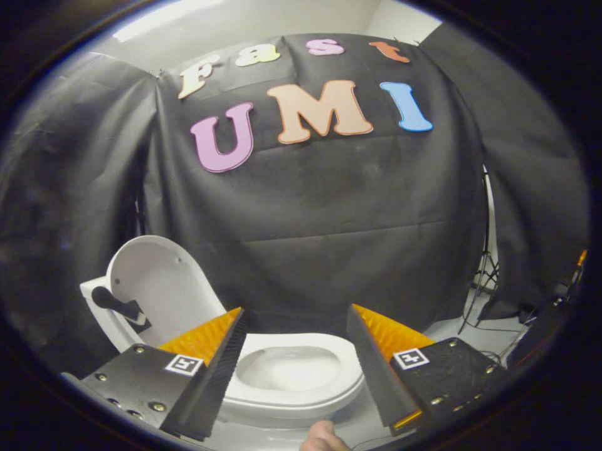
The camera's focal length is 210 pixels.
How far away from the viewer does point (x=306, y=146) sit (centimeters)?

78.7 cm

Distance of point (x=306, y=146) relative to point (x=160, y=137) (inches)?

33.6 in

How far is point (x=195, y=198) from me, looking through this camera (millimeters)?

892 mm

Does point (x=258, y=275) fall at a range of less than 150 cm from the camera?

yes

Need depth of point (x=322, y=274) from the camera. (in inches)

32.3 in

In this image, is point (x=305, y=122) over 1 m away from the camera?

no

